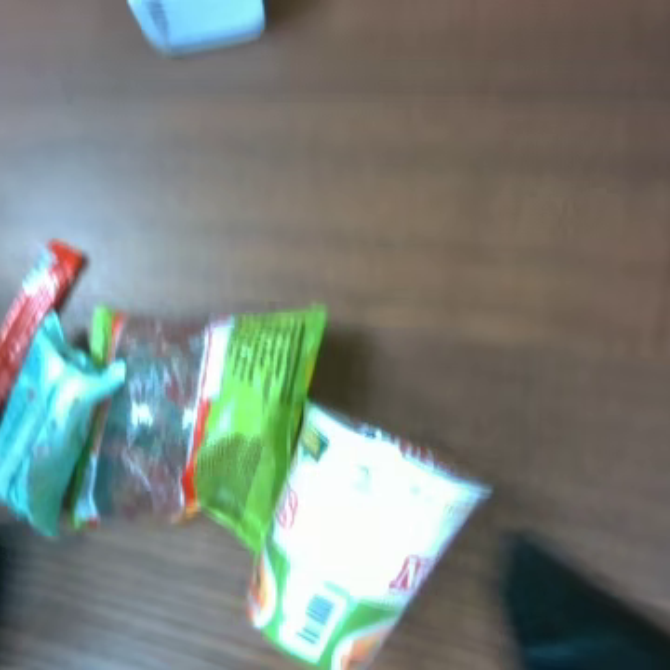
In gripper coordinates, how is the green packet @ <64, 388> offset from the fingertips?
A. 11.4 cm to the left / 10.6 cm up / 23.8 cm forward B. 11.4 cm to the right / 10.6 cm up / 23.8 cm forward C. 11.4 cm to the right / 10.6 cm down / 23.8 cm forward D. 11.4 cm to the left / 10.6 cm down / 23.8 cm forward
D

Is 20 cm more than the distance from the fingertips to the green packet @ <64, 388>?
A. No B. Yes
A

